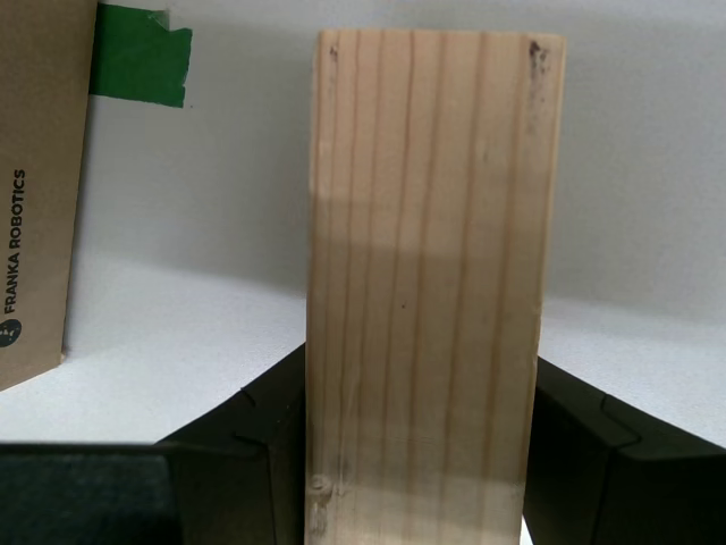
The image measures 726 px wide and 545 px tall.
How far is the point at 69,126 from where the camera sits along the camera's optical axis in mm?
127

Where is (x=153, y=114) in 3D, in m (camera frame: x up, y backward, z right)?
(0.049, -0.133, -0.065)

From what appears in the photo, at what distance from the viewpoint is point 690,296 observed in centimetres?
12.4

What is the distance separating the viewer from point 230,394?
0.143 meters

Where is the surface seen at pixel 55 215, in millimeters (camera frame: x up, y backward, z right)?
(18, -129, -93)

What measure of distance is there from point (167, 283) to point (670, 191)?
0.151 metres

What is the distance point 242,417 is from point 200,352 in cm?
8.5

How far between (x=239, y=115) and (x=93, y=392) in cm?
10.4

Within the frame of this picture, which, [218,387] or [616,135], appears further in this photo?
[218,387]

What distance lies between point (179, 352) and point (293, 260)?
0.161 ft

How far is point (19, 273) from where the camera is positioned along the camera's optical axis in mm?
122

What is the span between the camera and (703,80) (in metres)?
0.116

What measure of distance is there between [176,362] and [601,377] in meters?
0.132

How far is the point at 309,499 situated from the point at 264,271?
0.247 feet

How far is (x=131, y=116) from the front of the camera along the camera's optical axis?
13.4 cm

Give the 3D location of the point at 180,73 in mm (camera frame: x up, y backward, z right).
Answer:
(60, -130, -56)

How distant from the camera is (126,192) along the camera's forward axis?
137 millimetres

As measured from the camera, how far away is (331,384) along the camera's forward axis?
0.073 m

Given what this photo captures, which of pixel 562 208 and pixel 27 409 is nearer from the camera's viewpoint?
pixel 562 208

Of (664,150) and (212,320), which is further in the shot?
(212,320)

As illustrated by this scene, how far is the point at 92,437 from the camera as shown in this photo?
15.1 centimetres
